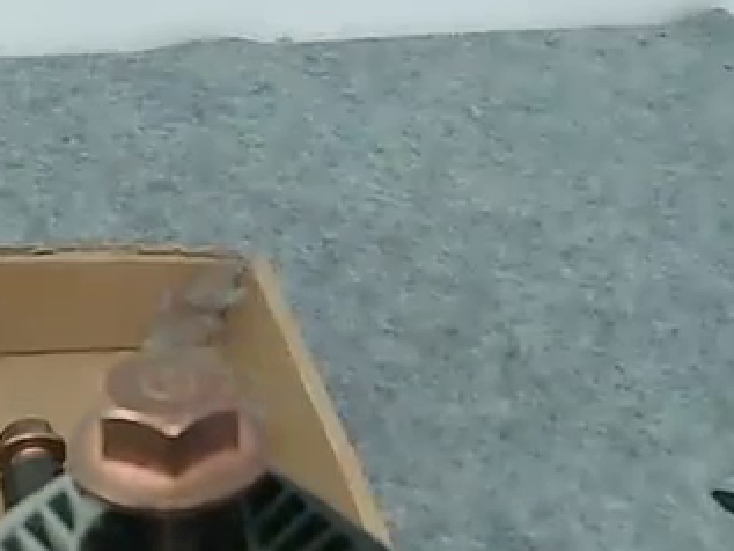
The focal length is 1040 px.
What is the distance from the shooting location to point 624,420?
38.5 cm

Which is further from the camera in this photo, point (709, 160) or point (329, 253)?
point (709, 160)

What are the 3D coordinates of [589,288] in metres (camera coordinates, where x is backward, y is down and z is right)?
(-0.446, 0.006, 0.092)

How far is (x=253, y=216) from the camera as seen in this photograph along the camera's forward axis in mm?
417

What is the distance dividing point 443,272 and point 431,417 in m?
0.09

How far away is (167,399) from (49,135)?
0.34m

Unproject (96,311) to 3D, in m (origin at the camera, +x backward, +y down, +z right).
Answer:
(-0.316, 0.011, -0.083)

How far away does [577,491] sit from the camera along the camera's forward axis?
0.35 meters

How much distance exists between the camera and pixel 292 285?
1.277 feet

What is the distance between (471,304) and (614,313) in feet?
0.21

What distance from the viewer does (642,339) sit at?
0.43 meters

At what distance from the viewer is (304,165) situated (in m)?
0.46

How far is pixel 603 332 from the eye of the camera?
1.394 ft

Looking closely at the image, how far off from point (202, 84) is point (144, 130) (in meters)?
0.06

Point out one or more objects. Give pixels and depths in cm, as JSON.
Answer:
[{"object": "bolt", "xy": [181, 466], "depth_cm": 10.4}]

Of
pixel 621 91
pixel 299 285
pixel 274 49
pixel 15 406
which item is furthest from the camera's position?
pixel 621 91

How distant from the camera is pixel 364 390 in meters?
0.36

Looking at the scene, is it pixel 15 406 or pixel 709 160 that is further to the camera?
pixel 709 160
